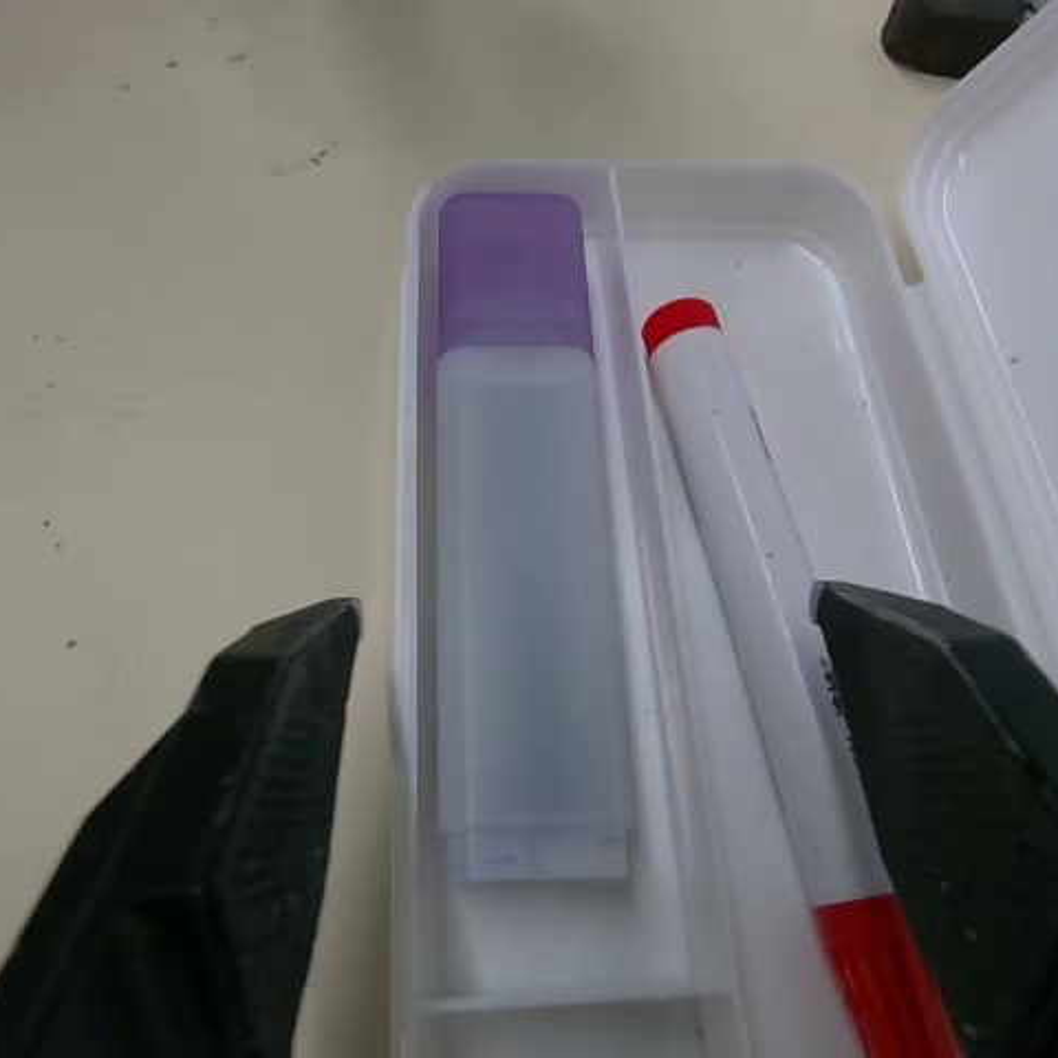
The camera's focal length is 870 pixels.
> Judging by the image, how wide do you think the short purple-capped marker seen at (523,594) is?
Approx. 26mm.
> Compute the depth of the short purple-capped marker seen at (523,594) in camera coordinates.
Approx. 123mm.
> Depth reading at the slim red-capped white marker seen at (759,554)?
Approx. 126mm.
